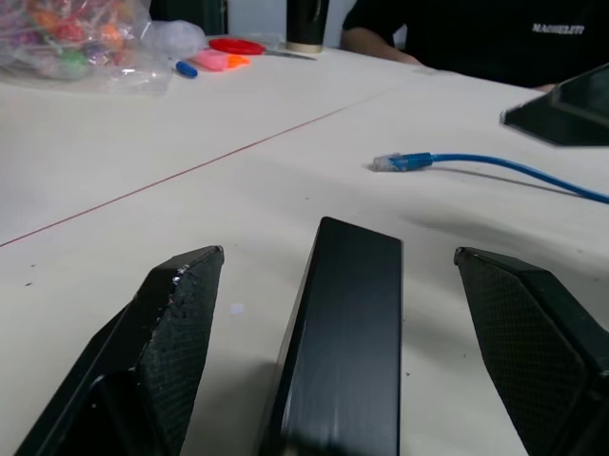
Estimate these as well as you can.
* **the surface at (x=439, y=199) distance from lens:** 8.9 in
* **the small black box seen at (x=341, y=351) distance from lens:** 3.0 in
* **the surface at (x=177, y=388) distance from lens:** 2.8 in
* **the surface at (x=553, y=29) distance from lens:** 25.9 in
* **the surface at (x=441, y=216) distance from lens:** 8.2 in
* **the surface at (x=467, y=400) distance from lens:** 4.3 in
